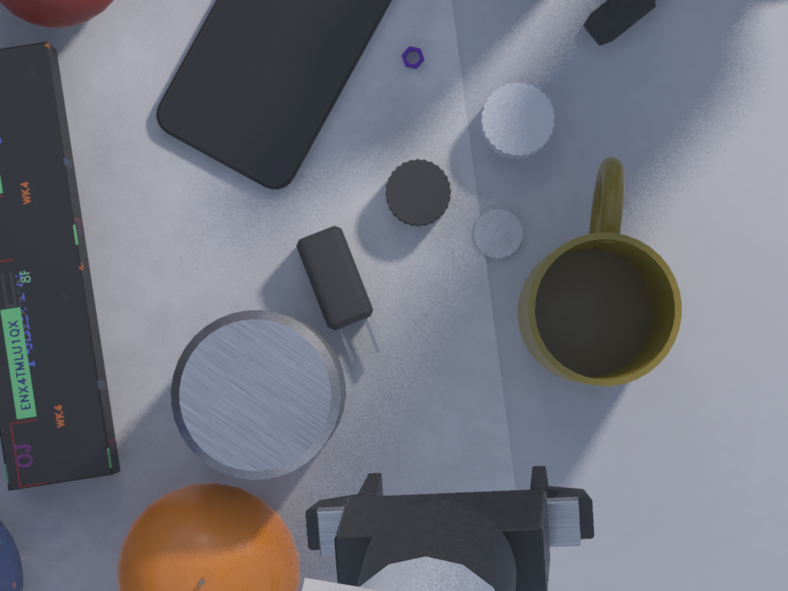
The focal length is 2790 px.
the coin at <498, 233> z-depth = 4 feet.
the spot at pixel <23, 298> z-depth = 4 feet.
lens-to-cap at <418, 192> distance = 4 feet.
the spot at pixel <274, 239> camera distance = 4 feet.
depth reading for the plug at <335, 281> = 4 feet.
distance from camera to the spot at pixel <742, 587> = 4 feet.
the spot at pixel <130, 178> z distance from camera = 4 feet.
